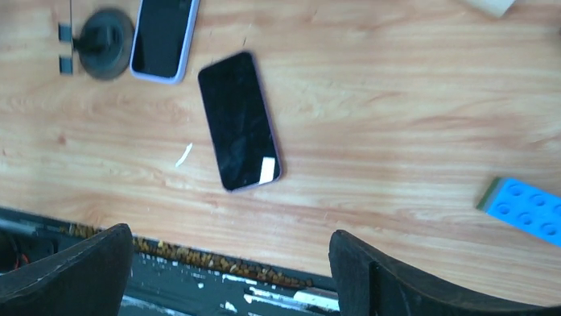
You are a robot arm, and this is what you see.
Prompt: In standard image pixel coordinates, would the check x(the blue brick @ 536,211) < x(the phone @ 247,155) pass?
Response: no

Prompt: Which way would a fan aimed from the phone at the blue brick @ 536,211 push the air, right or left as seen by the camera?
Response: right

Prompt: With view-space z negative in front of the camera, would the phone or the blue brick @ 536,211 have a z of smaller magnitude? Answer the phone or the blue brick @ 536,211.
Response: the blue brick

Prompt: In a re-render with exponential distance fog, which would show stronger contrast, the blue brick @ 536,211 or the phone?
Response: the blue brick

